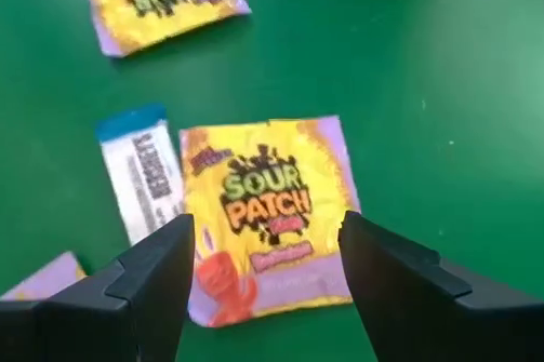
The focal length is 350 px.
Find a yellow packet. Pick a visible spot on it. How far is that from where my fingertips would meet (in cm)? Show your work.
Where the fingertips would meet: pixel (271, 227), depth: about 10.9 cm
Yellow packet: pixel (269, 216), depth: about 14.2 cm
Forward = object depth - fingertip depth = 14.2 - 10.9 = 3.3 cm
Right of the fingertips: about 0.3 cm
Down from the fingertips: about 0.1 cm
Straight-line distance = sqrt(forward^2 + right^2 + down^2) = sqrt(3.3^2 + 0.3^2 + 0.1^2) = 3.3 cm
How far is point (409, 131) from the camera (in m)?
0.164
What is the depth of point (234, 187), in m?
0.146
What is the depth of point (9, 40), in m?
0.188
